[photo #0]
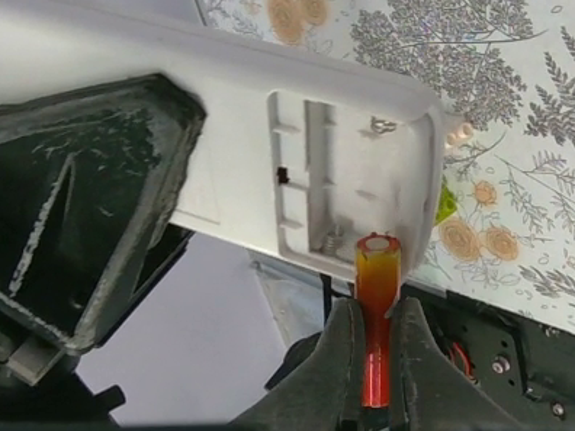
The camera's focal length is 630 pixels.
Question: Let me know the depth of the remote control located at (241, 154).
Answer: 14.4 cm

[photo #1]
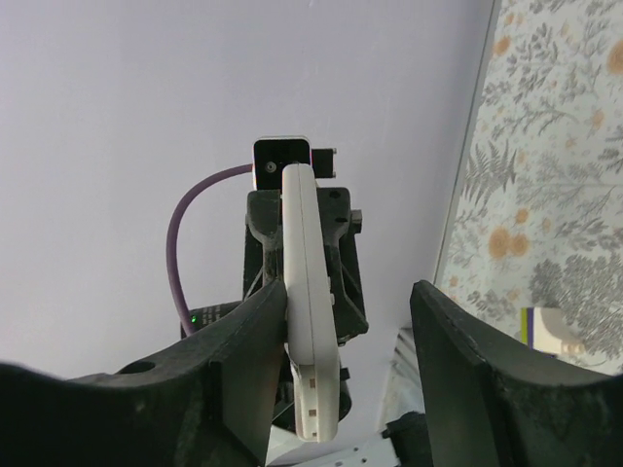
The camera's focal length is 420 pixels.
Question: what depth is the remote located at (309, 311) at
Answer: 13.9 cm

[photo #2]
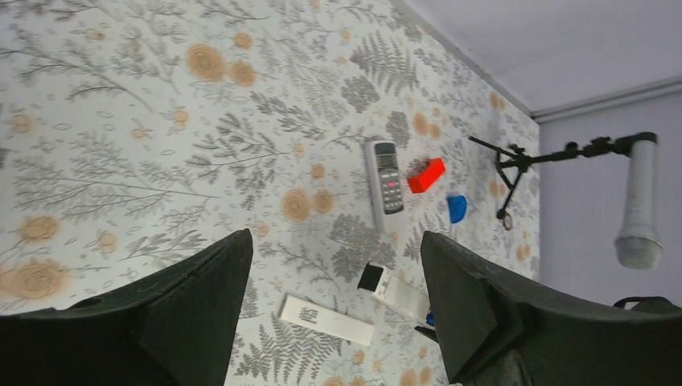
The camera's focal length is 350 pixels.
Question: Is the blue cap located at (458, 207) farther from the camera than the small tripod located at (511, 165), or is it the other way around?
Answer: the small tripod

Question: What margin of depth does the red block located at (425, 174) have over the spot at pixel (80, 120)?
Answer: 26.2 cm

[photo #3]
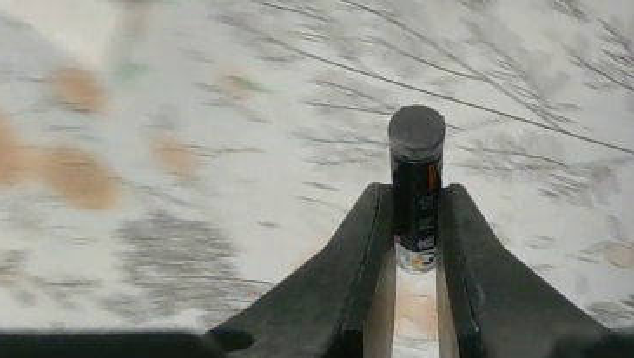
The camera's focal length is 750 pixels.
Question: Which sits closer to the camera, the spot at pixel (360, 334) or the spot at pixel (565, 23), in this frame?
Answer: the spot at pixel (360, 334)

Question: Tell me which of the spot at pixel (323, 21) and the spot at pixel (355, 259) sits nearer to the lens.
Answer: the spot at pixel (355, 259)

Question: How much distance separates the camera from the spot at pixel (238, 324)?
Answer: 8.4 cm

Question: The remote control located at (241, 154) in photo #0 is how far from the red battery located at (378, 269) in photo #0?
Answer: 4.0 cm

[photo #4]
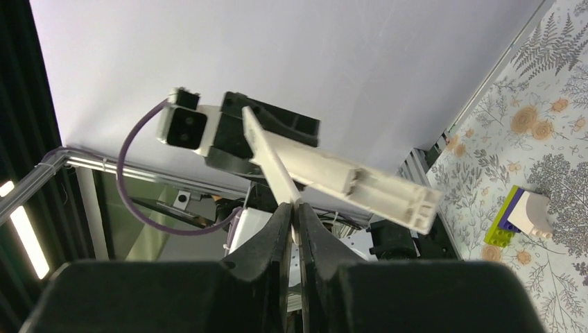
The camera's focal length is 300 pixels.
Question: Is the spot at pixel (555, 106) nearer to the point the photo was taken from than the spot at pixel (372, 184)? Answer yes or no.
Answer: no

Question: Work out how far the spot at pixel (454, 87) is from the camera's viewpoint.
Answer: 67.5 cm

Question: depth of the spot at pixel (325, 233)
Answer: 9.9 cm

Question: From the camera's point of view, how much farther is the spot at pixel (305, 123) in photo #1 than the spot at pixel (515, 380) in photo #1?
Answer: 63.9 cm

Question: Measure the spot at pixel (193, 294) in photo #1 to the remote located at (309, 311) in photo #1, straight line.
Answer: 61.3 cm

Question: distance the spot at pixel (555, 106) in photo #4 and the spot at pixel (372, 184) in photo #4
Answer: 39.9 cm

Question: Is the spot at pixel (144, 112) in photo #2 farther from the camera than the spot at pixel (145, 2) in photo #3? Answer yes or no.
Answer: yes

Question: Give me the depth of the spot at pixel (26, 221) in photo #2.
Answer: 26.0 cm

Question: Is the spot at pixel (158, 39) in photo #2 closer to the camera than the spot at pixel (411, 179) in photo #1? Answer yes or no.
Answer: yes

